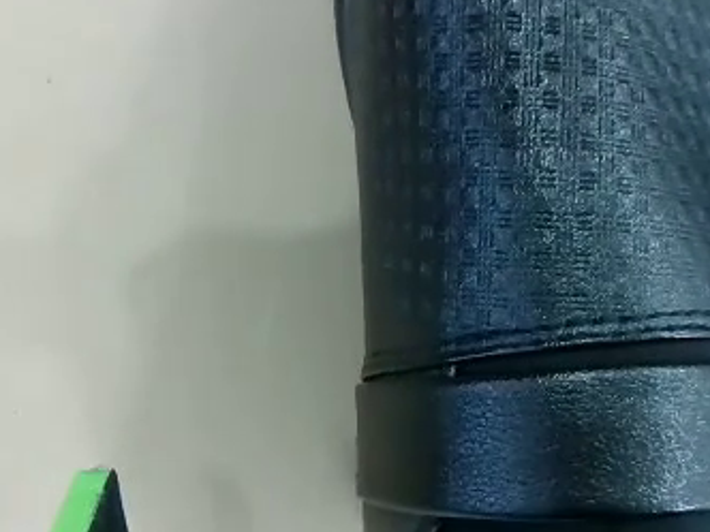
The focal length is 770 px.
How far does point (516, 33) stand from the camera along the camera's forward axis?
114 millimetres

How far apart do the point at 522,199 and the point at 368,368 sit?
44 millimetres

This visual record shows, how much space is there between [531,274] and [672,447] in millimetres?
33

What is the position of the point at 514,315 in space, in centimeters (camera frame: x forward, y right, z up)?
(11.3, 2.4, -0.7)

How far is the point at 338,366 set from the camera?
20.3 centimetres

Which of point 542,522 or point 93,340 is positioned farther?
point 93,340

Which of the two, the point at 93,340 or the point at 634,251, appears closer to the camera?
the point at 634,251

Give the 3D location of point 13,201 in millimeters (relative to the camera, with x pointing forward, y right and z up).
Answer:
(174, -82, 15)

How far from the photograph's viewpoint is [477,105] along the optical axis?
11.7 cm

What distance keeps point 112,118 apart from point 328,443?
4.25 inches

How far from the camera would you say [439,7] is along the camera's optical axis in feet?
0.388

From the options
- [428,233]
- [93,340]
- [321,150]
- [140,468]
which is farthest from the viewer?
[140,468]

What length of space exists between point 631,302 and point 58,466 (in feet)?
0.578

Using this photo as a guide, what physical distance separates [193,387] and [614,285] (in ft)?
0.419

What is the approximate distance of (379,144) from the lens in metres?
0.135

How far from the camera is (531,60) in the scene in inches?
4.48

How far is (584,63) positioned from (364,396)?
0.069 meters

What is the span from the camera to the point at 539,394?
0.109 metres

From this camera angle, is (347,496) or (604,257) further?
(347,496)

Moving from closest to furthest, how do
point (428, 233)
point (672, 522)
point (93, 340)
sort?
point (672, 522) → point (428, 233) → point (93, 340)

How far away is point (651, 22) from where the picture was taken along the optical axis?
4.49 inches

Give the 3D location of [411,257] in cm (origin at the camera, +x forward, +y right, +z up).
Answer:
(12.7, 0.9, 0.1)

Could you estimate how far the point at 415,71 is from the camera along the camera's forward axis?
0.123 metres
